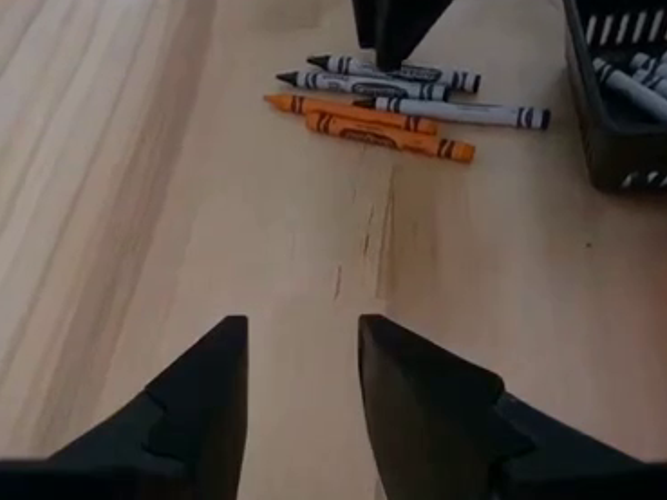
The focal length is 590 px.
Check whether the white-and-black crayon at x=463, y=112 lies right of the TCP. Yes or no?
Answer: Yes.
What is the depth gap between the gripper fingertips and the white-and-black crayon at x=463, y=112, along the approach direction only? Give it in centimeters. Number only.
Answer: 18.9
